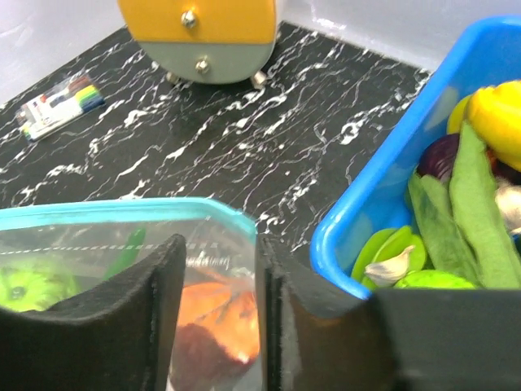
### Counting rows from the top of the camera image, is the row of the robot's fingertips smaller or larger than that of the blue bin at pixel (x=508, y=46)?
larger

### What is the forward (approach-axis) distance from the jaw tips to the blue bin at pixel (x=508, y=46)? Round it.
0.30 m

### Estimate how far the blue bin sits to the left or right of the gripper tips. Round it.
right 0.32 m

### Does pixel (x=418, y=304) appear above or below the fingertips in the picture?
below

